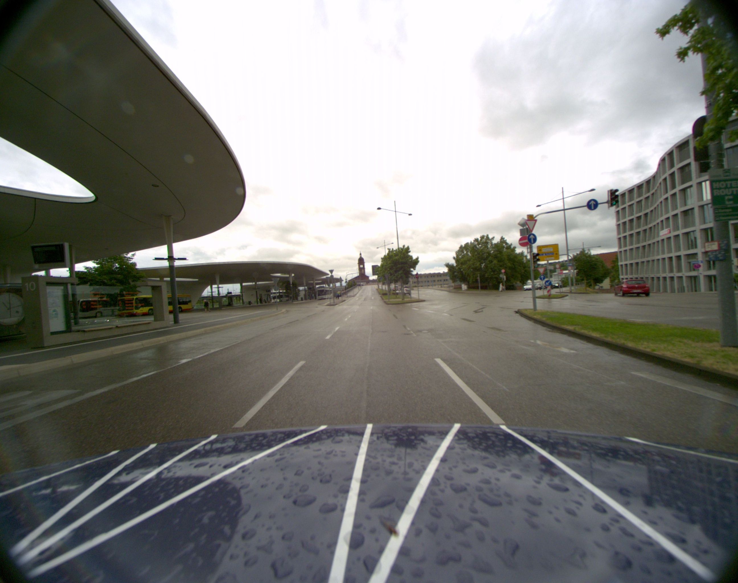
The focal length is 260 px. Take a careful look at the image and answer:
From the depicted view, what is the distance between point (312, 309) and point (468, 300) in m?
17.0

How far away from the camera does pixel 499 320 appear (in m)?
12.8

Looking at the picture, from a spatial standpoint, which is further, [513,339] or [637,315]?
[637,315]

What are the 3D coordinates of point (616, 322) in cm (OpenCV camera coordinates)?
(924, 106, 975)

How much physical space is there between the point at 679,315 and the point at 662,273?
58128 mm

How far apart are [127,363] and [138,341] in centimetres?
386

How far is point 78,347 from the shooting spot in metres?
9.46

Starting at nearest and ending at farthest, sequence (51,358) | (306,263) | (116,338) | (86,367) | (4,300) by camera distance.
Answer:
(86,367)
(51,358)
(116,338)
(4,300)
(306,263)

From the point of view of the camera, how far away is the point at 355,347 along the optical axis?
797 cm

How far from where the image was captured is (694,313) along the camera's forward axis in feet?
38.9

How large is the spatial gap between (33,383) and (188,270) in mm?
44639

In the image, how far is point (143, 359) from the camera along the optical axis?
7.45m

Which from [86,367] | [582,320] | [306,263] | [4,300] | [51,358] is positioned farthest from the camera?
[306,263]

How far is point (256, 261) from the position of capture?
144 ft

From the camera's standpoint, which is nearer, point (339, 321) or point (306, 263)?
point (339, 321)

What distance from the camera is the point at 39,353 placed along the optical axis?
8.80m

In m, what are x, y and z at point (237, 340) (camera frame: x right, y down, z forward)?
(-5.12, 1.78, 9.97)

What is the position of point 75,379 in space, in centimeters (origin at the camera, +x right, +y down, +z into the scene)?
(-663, 190, 583)

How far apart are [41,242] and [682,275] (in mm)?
82083

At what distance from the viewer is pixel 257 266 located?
45.7 metres

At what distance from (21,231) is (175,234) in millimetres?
8262

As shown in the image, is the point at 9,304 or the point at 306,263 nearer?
the point at 9,304

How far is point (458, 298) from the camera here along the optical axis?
32.8m
